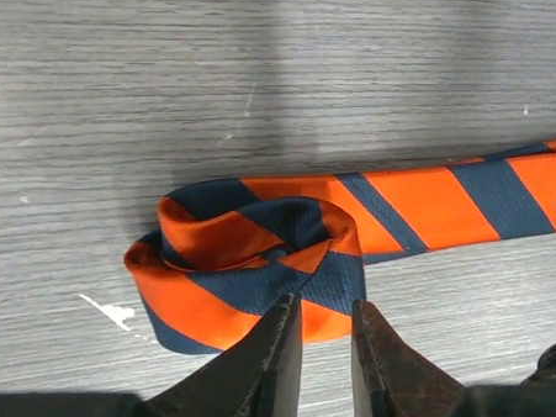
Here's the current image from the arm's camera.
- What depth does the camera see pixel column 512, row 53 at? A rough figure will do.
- 18 cm
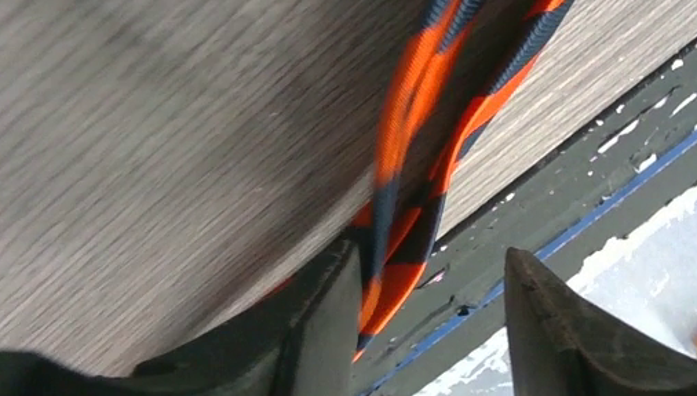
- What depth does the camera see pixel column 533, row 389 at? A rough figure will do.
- 10 cm
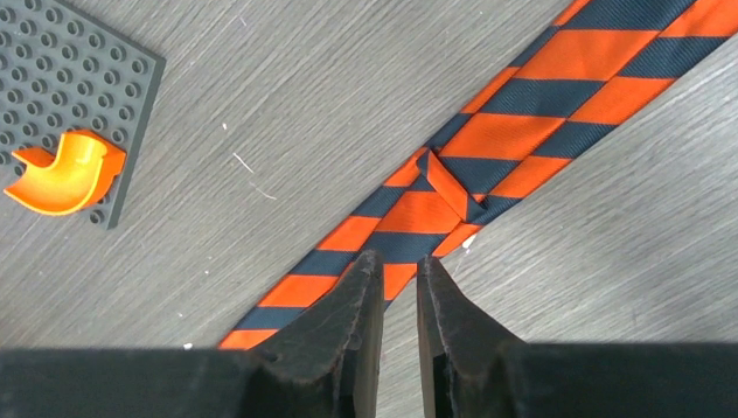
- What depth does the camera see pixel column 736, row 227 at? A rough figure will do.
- 24 cm
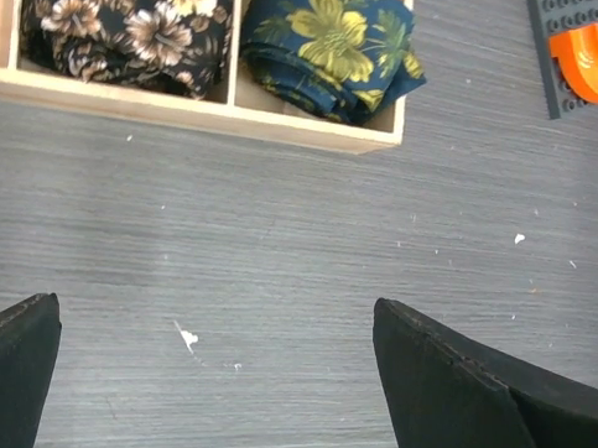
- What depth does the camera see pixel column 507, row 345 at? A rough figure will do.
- 45 cm
